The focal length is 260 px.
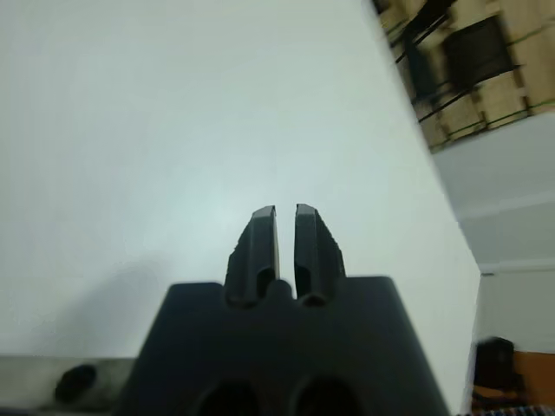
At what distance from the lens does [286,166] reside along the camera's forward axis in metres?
0.26

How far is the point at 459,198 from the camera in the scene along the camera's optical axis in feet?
7.69

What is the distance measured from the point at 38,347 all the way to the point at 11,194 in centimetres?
7.8

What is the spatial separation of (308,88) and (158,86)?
18.1 centimetres

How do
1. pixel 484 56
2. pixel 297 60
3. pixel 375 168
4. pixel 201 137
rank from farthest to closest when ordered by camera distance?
1. pixel 484 56
2. pixel 375 168
3. pixel 297 60
4. pixel 201 137

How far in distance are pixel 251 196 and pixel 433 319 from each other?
1.127ft

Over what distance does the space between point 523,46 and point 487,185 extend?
103.6cm

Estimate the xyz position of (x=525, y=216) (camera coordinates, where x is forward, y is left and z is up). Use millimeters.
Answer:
(2144, -2017, 52)

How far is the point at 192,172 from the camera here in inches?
7.63

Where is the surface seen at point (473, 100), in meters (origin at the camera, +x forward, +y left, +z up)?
(2.072, -1.516, 0.988)

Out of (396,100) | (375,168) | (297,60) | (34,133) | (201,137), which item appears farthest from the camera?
(396,100)

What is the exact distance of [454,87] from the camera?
6.022 ft

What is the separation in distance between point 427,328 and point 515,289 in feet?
8.76

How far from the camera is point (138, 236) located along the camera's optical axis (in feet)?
0.53

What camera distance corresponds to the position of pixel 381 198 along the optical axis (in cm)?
37.4

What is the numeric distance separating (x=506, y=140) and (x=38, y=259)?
2667mm

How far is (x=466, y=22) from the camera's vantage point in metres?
1.86

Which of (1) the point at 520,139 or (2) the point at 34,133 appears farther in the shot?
(1) the point at 520,139

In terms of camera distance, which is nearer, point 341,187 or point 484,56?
point 341,187

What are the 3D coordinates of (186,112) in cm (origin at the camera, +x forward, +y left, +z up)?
(19.8, 7.8, 8.5)

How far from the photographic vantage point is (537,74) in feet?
5.83

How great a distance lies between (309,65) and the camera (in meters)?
0.32
